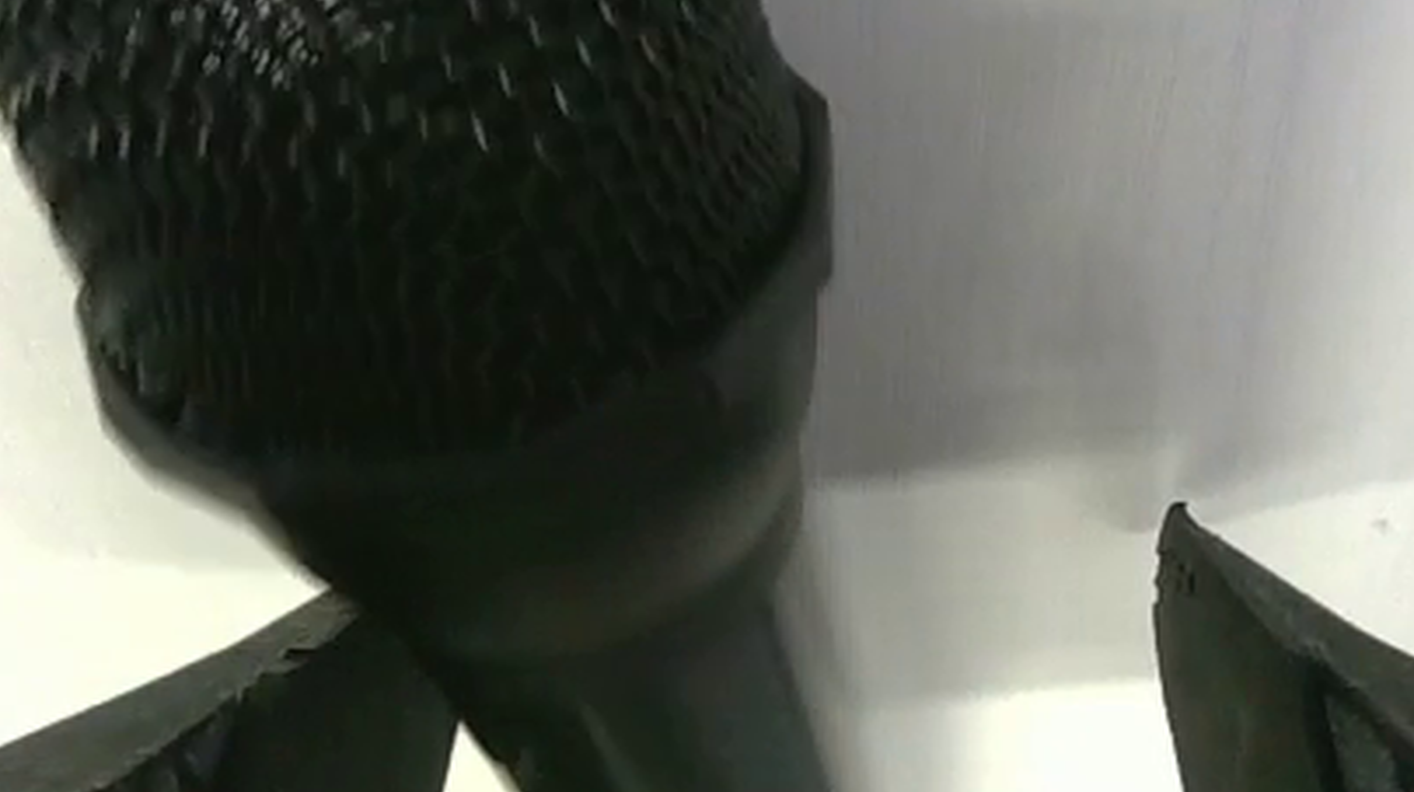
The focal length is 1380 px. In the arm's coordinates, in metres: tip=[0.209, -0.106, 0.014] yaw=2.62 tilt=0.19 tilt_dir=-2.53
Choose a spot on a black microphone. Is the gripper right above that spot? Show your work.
Black microphone: at (403, 92)
Where the gripper would land: (809, 558)
Error right in the picture ≈ -0.022 m
Error up in the picture ≈ 0.075 m
Picture right, in the arm's axes = (cos(yaw), sin(yaw)) = (cos(2.62), sin(2.62)) = (-0.867, 0.498)
Picture up, in the arm's axes = (-sin(yaw), cos(yaw)) = (-0.498, -0.867)
Move = error right * picture right + error up * picture up = -0.022 * (-0.867, 0.498) + 0.075 * (-0.498, -0.867) = (-0.018, -0.076) m
Target = tip + move = (0.209, -0.106) + (-0.018, -0.076) = (0.191, -0.182) m
Distance to move = sqrt((-0.018)^2 + (-0.076)^2) = 0.078 m
Lined up (within 0.02 m)? 0.078 >= 0.02, so no
